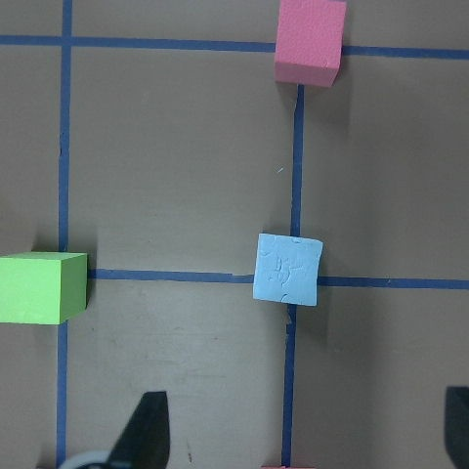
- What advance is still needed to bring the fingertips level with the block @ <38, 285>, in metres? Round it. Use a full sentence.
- The approach depth from the fingertips to the block @ <38, 285> is about 0.25 metres.
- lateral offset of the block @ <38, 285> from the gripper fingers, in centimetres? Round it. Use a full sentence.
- Centering the tool tip on the block @ <38, 285> calls for a sideways translation of 22 centimetres left.
